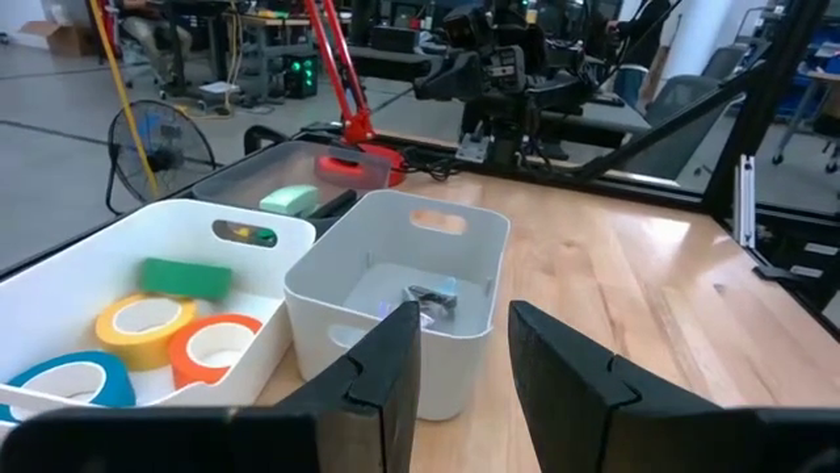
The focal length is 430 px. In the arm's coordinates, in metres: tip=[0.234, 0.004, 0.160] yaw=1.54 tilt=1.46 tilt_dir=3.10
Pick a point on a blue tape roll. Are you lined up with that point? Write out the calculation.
Blue tape roll: pixel (83, 375)
Going straight down, the gripper lands: below the picture
Offset right in the picture ≈ -0.197 m
Offset up in the picture ≈ 0.097 m
Picture right, in the arm's axes = (cos(yaw), sin(yaw)) = (cos(1.54), sin(1.54)) = (0.031, 1.000)
Picture up, in the arm's axes = (-sin(yaw), cos(yaw)) = (-1.000, 0.031)
Move = offset right × picture right + offset up × picture up = -0.197 × (0.031, 1.000) + 0.097 × (-1.000, 0.031) = (-0.103, -0.194) m
Goal = tip + move = (0.234, 0.004) + (-0.103, -0.194) = (0.131, -0.190) m
Distance to move = √((-0.103)² + (-0.194)²) = 0.220 m
Lined up (within 0.02 m)? 0.220 ≥ 0.02, so no
